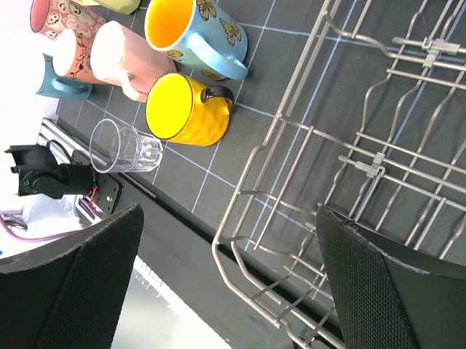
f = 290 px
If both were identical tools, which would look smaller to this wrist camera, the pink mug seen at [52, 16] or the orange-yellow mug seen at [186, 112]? the pink mug
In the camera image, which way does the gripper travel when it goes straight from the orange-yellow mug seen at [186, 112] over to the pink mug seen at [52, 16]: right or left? left
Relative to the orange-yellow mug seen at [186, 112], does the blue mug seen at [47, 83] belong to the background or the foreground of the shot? the background
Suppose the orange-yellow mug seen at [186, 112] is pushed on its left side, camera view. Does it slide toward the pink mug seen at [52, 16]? no
